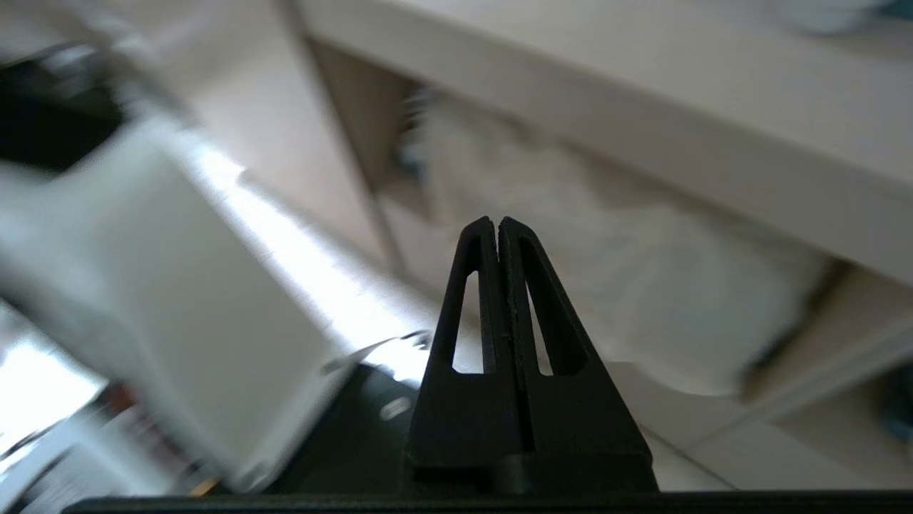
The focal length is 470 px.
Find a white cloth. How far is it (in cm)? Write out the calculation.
Location: (627, 285)
Opposite edges: (425, 184), (785, 336)
Apparent size = √((785 - 425)² + (336 - 184)²) = 391 px
Physical size ≈ 64.8 cm
Distance = focal length · physical size / apparent size = 470 · 64.8 / 391 = 77.9 cm
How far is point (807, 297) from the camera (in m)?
0.63
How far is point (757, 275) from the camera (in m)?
0.64
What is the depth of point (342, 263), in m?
1.43
